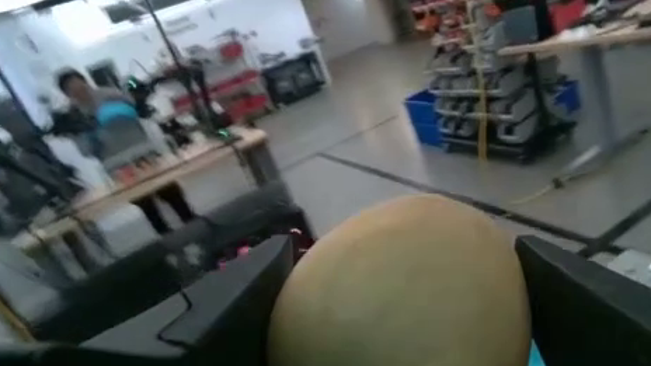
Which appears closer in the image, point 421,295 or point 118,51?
point 421,295

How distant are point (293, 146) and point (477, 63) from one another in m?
2.595

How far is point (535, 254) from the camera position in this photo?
9.2 centimetres

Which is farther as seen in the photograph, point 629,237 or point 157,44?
point 157,44

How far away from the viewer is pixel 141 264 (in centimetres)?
224.1

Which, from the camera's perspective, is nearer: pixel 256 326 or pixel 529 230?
pixel 256 326

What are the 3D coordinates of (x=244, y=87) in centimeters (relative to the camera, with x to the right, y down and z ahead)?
(-87.7, -105.0, 508.6)

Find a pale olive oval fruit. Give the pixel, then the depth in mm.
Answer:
(400,310), 73 mm

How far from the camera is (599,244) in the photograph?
1.932 metres

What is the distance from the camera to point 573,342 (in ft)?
0.259

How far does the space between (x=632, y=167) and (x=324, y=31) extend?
3.713 metres

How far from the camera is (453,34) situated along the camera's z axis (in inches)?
120.57

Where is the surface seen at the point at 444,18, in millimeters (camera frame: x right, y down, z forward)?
(839, -1160, 3140)

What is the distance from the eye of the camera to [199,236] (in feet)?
7.896

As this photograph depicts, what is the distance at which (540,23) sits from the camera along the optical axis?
2.323 meters

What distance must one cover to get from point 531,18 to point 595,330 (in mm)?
2643

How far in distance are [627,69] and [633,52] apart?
1.585 ft

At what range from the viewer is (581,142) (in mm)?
2875
